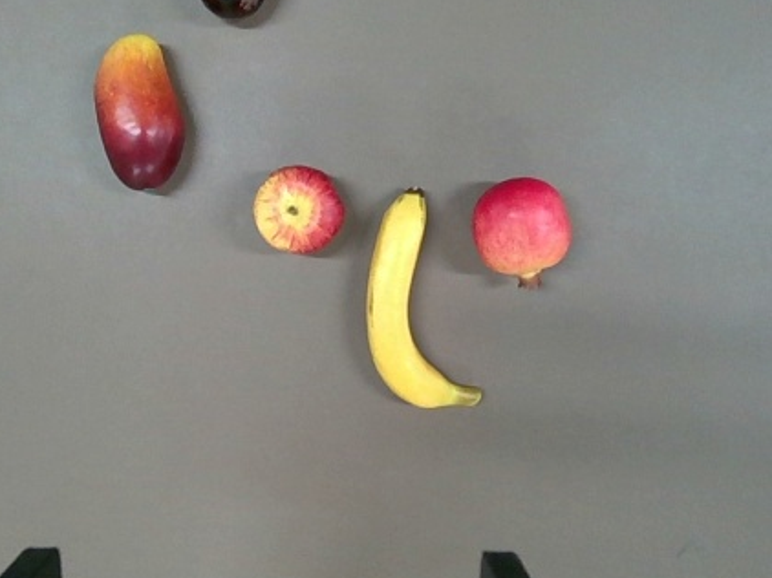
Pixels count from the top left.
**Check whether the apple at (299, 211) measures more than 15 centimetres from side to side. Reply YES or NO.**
NO

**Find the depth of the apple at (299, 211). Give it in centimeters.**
approximately 54.5 centimetres

